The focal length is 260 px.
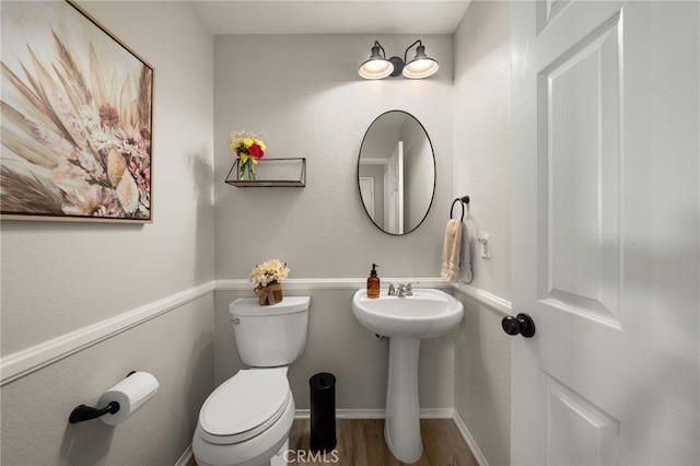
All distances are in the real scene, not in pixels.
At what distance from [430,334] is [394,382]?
1.50 ft

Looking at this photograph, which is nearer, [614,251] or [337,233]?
[614,251]

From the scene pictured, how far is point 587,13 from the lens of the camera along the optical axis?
0.56 m

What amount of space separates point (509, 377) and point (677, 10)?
1.21 m

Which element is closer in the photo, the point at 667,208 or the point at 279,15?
the point at 667,208

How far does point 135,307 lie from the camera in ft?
3.51

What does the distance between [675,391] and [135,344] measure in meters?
1.54

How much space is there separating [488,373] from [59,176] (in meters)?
1.85

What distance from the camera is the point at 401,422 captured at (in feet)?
4.53

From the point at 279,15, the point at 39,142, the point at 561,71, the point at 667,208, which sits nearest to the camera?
the point at 667,208

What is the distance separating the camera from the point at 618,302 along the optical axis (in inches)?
19.7

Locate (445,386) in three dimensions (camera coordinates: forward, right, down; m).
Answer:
(1.69, 0.61, 0.98)

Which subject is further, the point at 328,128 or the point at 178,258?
the point at 328,128

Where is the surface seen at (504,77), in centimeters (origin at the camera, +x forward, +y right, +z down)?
(116, 68, -69)

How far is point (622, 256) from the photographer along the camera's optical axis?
1.61 ft

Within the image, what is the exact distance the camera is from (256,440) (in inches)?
37.8

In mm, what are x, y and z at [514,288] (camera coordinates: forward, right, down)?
(803, 502, 168)

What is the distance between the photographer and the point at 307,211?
1.68 m

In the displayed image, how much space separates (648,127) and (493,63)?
1.02m

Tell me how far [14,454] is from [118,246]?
0.62m

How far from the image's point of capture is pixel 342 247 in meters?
1.69

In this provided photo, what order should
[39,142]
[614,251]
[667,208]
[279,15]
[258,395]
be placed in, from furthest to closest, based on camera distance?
[279,15], [258,395], [39,142], [614,251], [667,208]

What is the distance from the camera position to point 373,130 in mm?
1682
